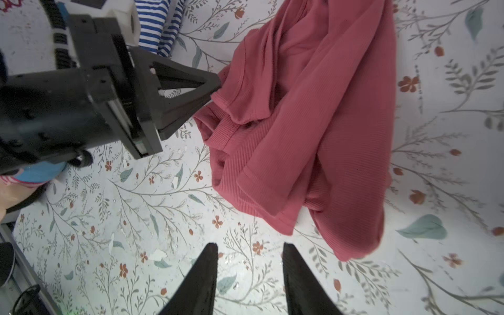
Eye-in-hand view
<question>How far from the tips of my gripper is the striped cloth at (160,15)? [cm] A rough figure will do. Just the number.</question>
<answer>34</answer>
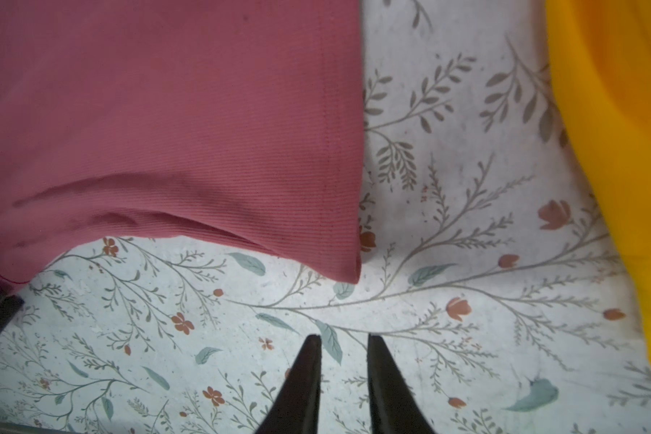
<question>How far from the tips of my gripper is the maroon cloth at (182,113)? [cm] A rough figure will do. Just the number.</question>
<answer>12</answer>
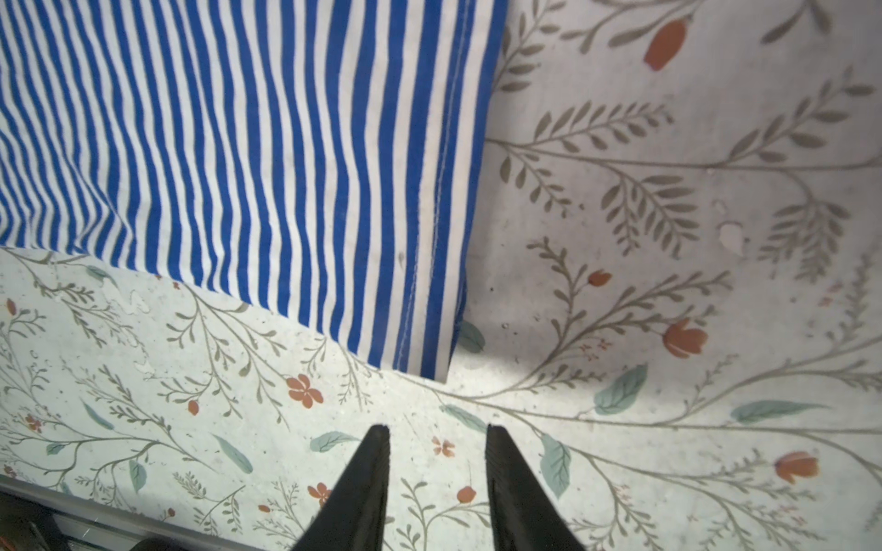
<question>How far from the tips of my gripper is the striped cloth at (243,148)? [cm] A rough figure will do. Just the number.</question>
<answer>12</answer>
